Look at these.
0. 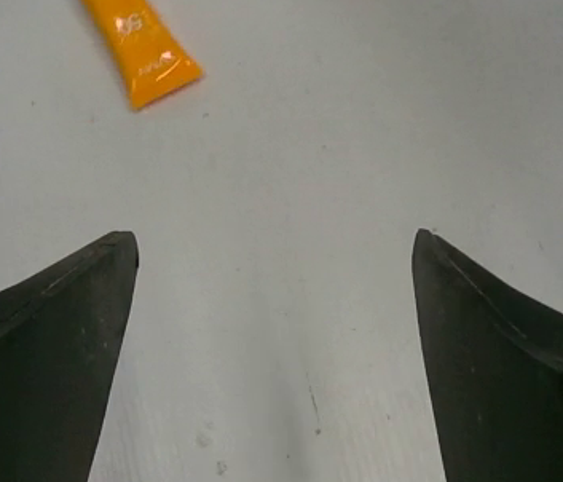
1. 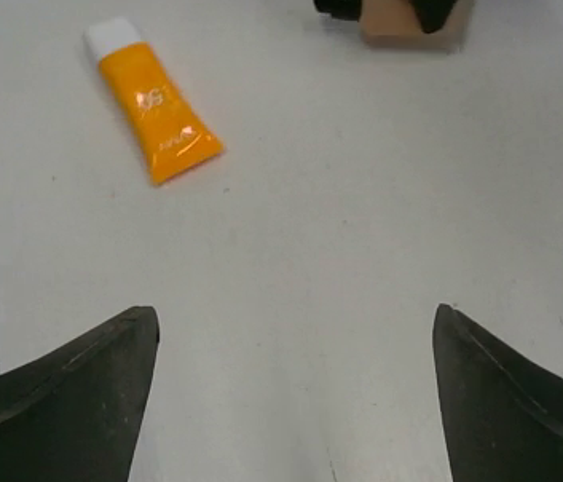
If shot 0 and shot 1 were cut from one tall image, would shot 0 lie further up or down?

Down

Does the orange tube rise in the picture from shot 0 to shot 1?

No

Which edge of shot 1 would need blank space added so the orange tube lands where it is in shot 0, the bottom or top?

Bottom

